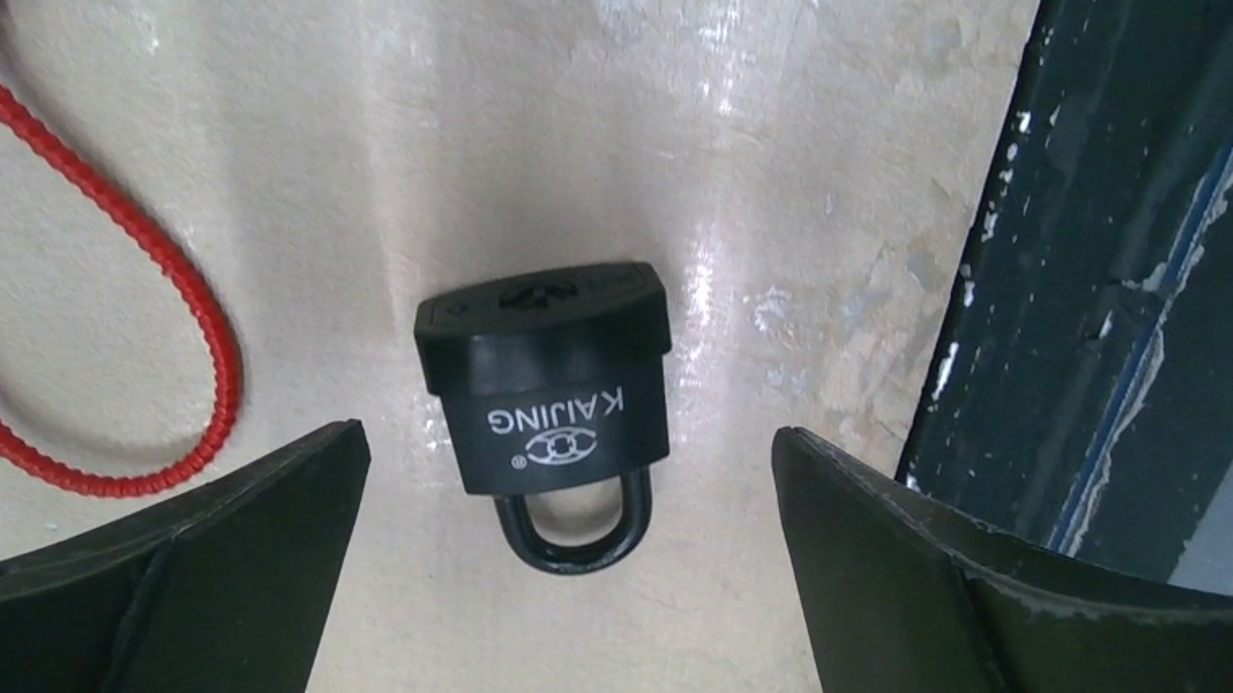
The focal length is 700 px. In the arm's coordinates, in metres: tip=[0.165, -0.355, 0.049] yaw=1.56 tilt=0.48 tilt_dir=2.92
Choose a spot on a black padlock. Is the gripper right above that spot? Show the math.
Black padlock: pixel (544, 343)
Where the gripper would land: (563, 410)
Gap right in the image ≈ -0.004 m
Gap up in the image ≈ 0.018 m
Image right, in the arm's axes = (cos(yaw), sin(yaw)) = (cos(1.56), sin(1.56)) = (0.011, 1.000)
Image up, in the arm's axes = (-sin(yaw), cos(yaw)) = (-1.000, 0.011)
Move = gap right · image right + gap up · image up = -0.004 · (0.011, 1.000) + 0.018 · (-1.000, 0.011) = (-0.018, -0.004) m
New position = tip + move = (0.165, -0.355) + (-0.018, -0.004) = (0.147, -0.359) m
Length of the move = √((-0.018)² + (-0.004)²) = 0.018 m
Lined up (within 0.02 m)? 0.018 < 0.02, so yes
